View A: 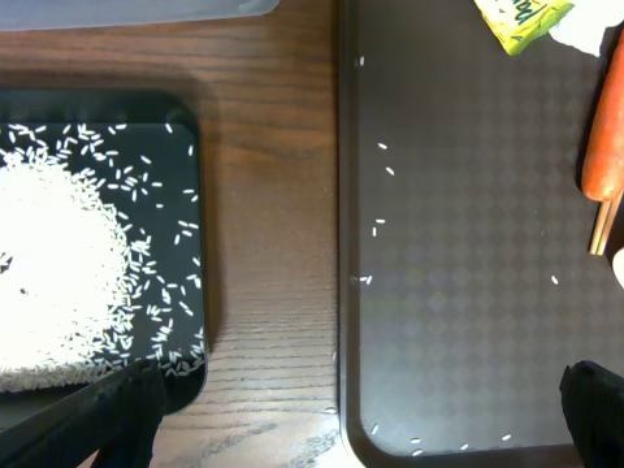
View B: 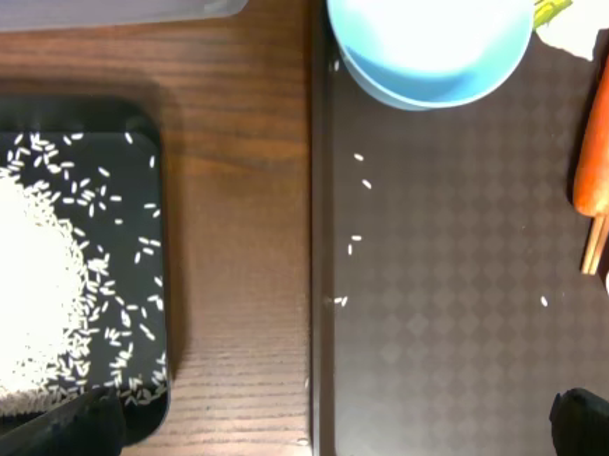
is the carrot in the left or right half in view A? Right.
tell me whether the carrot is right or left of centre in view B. Right.
